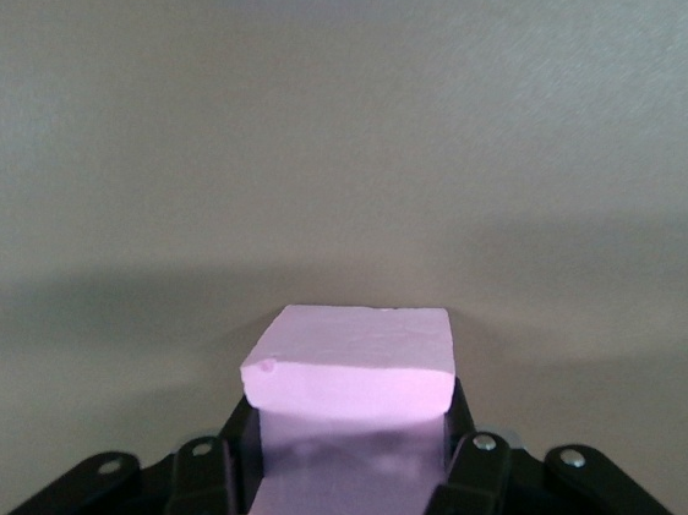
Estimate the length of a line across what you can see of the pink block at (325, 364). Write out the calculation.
Real size ~ 5.7 cm
Endpoints: (244, 363), (453, 368)
Size in the image = sqrt((453 - 244)**2 + (368 - 363)**2) = 209 px
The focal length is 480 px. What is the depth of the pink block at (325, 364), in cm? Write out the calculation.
Distance from the camera = focal length * real size / size in the image = 480 * 5.7 / 209 = 13.1 cm
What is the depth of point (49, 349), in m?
0.200
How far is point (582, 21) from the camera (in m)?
0.179
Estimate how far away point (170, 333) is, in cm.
19.8
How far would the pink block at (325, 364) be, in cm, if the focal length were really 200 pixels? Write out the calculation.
Distance from the camera = focal length * real size / size in the image = 200 * 5.7 / 209 = 5.5 cm
